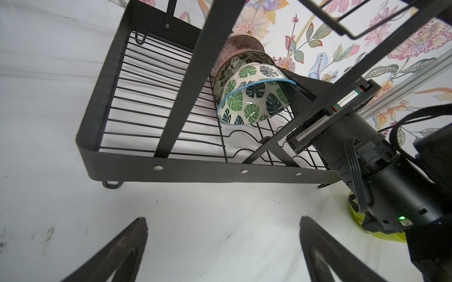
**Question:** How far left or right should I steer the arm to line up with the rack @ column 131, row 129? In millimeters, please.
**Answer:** 121 millimeters left

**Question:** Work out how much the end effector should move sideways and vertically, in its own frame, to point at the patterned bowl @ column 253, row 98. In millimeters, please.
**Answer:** 55 millimeters right; 20 millimeters up

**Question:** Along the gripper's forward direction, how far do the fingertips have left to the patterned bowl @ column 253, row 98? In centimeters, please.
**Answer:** 21.6 centimeters

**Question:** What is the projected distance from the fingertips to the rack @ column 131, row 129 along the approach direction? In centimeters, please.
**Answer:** 13.3 centimeters

